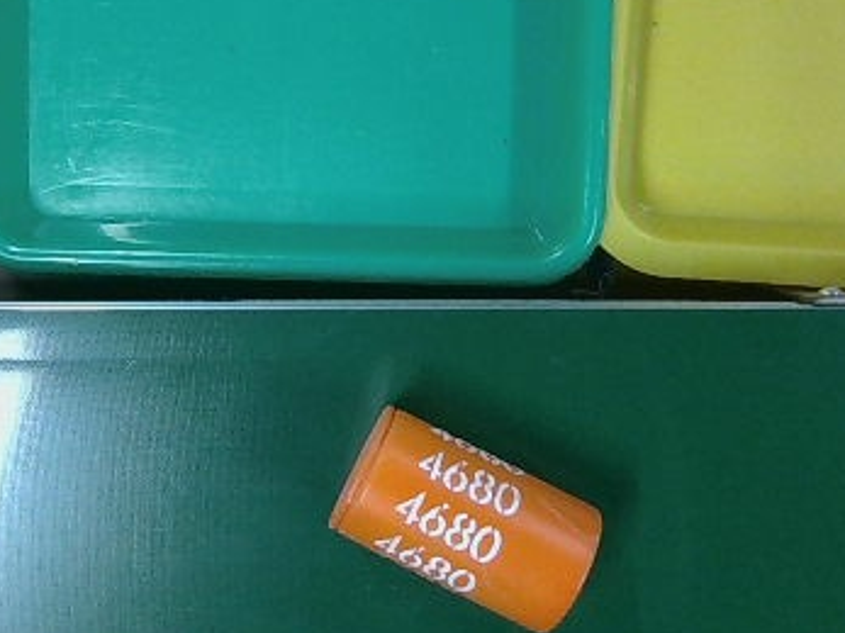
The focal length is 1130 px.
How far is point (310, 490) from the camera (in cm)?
40.0
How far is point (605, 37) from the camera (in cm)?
42.3
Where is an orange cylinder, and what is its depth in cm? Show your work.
Position in the image: (427, 500)
Endpoints: (357, 465), (583, 579)
Apparent size = √((583 - 357)² + (579 - 465)²) = 253 px
Actual size ≈ 8.4 cm
Distance = focal length × actual size / apparent size = 1130 × 8.4 / 253 = 37.5 cm
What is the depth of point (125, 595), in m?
0.41
